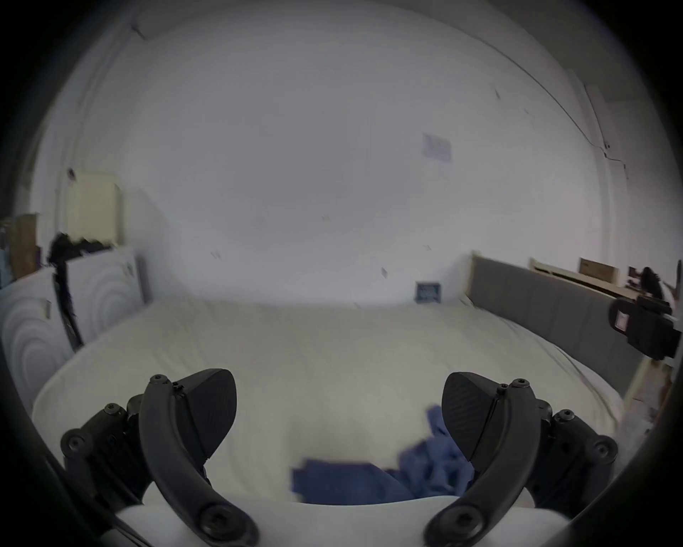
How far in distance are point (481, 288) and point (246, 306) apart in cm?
131.2

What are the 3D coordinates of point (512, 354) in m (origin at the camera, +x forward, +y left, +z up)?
(0.543, -0.637, -0.300)

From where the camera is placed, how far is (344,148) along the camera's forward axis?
0.96 metres

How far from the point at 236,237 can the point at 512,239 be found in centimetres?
192.9

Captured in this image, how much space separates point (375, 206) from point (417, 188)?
0.941 ft

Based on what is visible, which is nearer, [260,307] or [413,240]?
[260,307]

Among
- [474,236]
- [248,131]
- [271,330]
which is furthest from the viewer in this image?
[474,236]

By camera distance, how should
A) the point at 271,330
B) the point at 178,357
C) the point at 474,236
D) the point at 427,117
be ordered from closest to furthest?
the point at 178,357, the point at 271,330, the point at 427,117, the point at 474,236

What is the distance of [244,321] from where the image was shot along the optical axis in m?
0.81

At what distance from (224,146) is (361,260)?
104.3cm

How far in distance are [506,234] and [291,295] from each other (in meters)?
1.59

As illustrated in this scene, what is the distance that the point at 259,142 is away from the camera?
0.90 m

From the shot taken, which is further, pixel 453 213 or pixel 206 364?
pixel 453 213

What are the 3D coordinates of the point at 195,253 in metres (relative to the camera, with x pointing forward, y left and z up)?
(0.998, 0.868, 0.124)

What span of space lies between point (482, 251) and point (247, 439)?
1.57m

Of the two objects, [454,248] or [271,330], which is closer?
[271,330]

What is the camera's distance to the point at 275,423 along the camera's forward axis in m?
0.35

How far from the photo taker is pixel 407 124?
95.7cm

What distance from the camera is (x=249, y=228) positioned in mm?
1009

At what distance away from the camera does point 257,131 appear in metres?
0.88

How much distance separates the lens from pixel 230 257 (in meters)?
1.03

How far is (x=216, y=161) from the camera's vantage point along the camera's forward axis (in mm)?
893

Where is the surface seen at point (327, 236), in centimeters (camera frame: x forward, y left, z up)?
(106.5, 7.9, 20.1)
